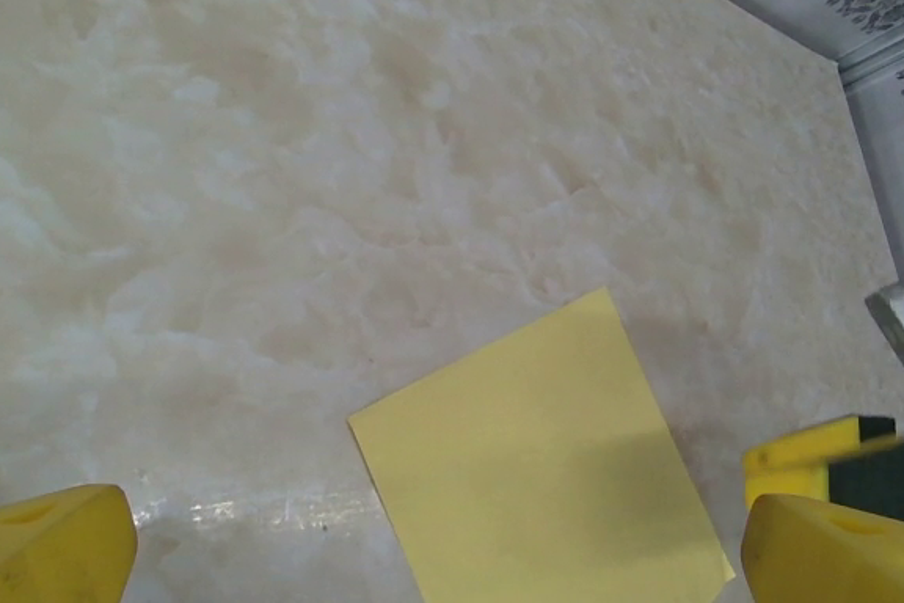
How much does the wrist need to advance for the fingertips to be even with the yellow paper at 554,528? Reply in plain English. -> Along the tool axis, the yellow paper at 554,528 sits beyond the tool tip by 16.1 cm.
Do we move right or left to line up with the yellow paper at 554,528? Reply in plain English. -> The yellow paper at 554,528 lies to the gripper's right.
